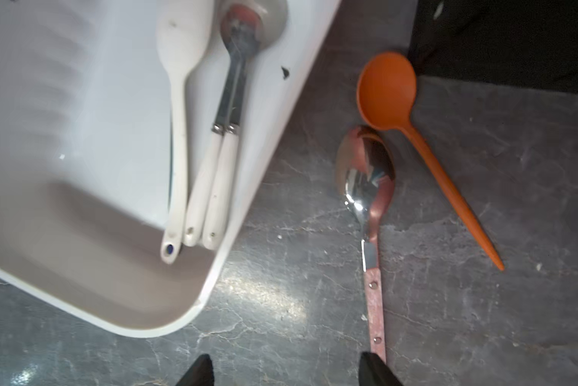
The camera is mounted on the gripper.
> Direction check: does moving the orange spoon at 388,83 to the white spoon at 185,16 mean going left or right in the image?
Left.
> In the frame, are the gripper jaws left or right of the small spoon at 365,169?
Left.
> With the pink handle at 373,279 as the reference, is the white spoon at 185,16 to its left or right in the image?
Left.
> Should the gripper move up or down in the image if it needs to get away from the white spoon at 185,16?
Down.
